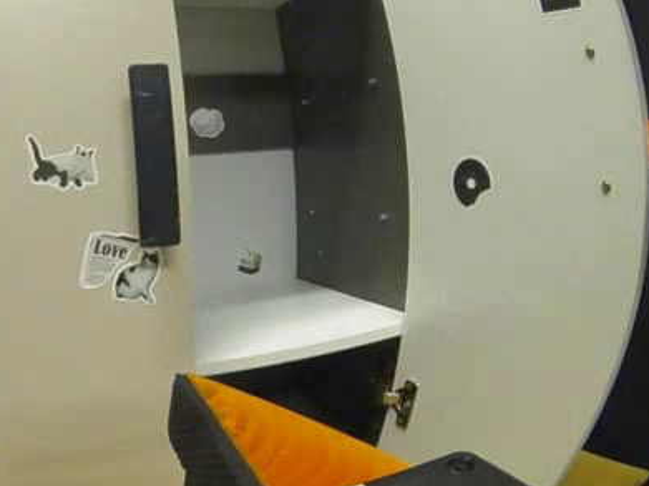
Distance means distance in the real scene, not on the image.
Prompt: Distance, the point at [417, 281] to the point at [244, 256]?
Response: 31.0 cm

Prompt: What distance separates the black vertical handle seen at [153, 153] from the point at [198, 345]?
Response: 23.4 cm

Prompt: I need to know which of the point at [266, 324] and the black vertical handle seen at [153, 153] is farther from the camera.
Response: the point at [266, 324]

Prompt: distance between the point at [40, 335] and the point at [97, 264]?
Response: 7.7 cm

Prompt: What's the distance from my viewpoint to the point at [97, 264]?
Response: 36.5 cm

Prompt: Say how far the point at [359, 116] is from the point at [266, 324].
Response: 27.1 cm

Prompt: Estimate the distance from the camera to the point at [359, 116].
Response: 59.5 cm

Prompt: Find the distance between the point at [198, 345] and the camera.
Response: 49.2 cm

